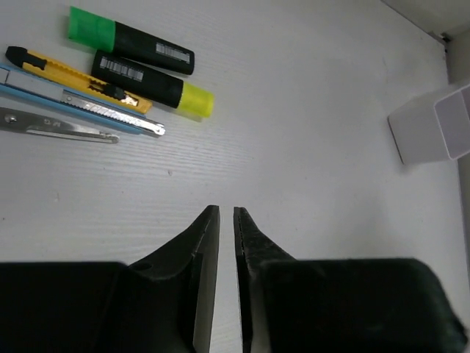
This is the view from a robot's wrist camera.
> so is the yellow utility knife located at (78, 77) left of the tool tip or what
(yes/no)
Yes
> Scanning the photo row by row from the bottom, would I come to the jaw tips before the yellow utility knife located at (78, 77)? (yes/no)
Yes.
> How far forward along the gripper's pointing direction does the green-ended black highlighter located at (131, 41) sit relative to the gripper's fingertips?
Roughly 15.6 centimetres ahead of the tips.
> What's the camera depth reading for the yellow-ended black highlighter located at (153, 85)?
About 24.3 centimetres.
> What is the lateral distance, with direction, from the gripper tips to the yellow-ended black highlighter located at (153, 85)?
Just about 6.5 centimetres left.
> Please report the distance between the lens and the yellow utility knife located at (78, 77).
About 22.1 centimetres.
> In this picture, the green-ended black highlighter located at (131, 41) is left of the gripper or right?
Pretty sure it's left.
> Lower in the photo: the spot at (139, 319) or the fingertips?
In the photo, the spot at (139, 319) appears lower than the fingertips.
